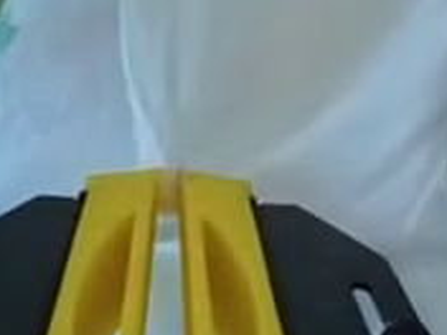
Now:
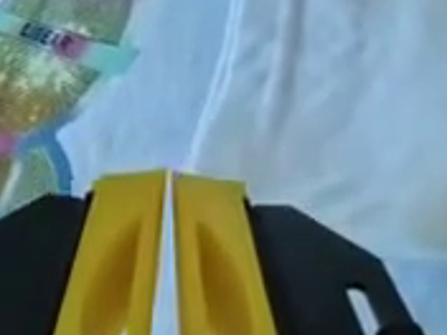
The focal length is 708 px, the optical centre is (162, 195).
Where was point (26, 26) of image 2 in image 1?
out of view
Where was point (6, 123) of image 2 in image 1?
out of view
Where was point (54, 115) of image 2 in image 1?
out of view
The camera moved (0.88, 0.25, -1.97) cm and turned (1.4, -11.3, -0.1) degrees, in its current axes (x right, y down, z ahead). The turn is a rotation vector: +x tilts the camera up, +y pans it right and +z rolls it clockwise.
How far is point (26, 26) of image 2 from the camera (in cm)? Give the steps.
Match in image 1: out of view, so can't triangulate
Estimated depth ~ 38.5 cm
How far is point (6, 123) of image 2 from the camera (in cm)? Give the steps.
Match in image 1: out of view, so can't triangulate
Estimated depth ~ 35.5 cm
